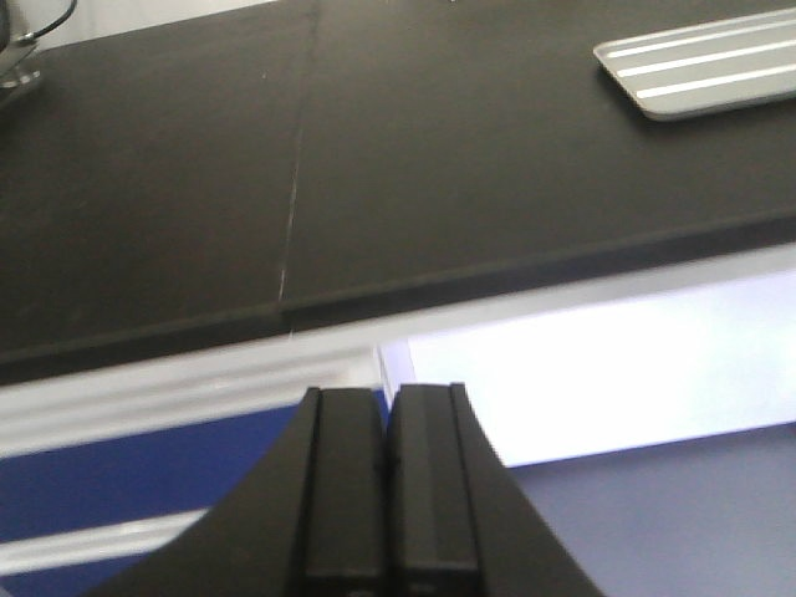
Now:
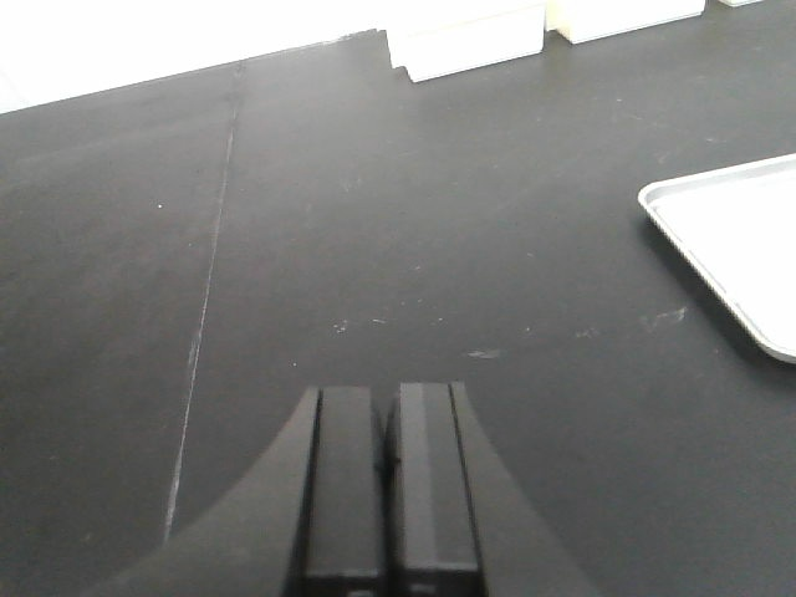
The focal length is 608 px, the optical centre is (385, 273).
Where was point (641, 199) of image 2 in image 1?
[595, 52]
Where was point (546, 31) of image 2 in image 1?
out of view
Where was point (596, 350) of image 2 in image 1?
[547, 124]
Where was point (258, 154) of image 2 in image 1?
[332, 46]
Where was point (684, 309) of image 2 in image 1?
[606, 104]
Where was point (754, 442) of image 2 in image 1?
[625, 152]
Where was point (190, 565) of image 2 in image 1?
on the gripper
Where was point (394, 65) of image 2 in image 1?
out of view
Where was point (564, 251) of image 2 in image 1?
[539, 83]
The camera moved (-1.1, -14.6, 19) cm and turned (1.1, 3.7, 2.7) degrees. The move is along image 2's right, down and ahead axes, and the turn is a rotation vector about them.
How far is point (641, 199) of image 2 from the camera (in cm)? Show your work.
Match in image 1: (595, 52)
Lens distortion: small
With the camera's turn undone = (595, 52) rotated by (-1.1, -3.7, -2.7) degrees = (541, 61)
Parallax in y = 61 - 199 = -138 px
Pixels from centre = 61 - 273 = -212 px
Depth = (focal length × move down - pixels from centre × move ahead) / parallax = (608 × (-14.6) - (-212) × 19) / (-138) = (-8876.8 - (-4028)) / (-138) = -4848.8 / (-138) = 35.1 cm
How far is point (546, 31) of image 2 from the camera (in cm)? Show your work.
Match in image 1: out of view, so can't triangulate
Depth by eye ≈ 62.7 cm
